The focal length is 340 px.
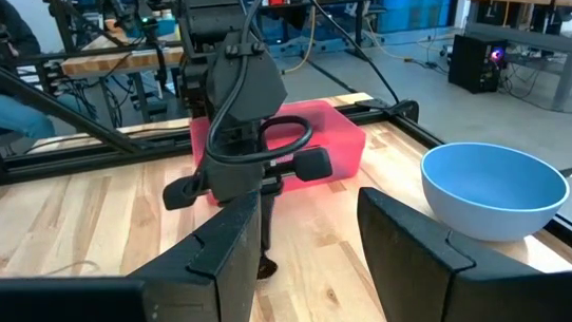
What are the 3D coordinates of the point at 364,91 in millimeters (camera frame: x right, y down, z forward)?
(777, -690, 3374)

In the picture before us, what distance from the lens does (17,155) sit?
24.39 inches

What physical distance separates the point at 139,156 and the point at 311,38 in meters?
4.087

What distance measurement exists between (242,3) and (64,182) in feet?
1.427

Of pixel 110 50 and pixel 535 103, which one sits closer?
pixel 110 50

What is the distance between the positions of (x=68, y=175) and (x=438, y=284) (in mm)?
660

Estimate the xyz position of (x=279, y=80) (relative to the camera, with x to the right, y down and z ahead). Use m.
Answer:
(-0.006, -0.070, 0.297)

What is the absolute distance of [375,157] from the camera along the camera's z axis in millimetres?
585

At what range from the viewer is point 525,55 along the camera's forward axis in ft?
10.168

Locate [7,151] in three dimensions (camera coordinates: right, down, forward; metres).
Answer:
(-0.499, -0.017, 0.606)

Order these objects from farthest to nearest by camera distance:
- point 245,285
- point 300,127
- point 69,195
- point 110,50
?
point 110,50
point 300,127
point 69,195
point 245,285

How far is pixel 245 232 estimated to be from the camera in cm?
7.9

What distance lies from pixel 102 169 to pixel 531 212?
2.041 ft

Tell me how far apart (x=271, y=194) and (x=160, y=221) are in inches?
7.17

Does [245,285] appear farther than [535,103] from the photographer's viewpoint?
No

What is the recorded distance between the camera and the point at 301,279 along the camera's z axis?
1.216ft

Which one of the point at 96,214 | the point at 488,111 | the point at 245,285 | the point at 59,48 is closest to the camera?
the point at 245,285

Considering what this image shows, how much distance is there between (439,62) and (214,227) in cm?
454.1

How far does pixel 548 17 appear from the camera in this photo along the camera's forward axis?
2.787m

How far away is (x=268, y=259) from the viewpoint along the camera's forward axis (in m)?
0.391

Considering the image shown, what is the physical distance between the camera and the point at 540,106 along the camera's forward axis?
2.831 metres

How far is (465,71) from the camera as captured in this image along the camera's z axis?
324.5 centimetres

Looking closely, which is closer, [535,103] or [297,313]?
[297,313]
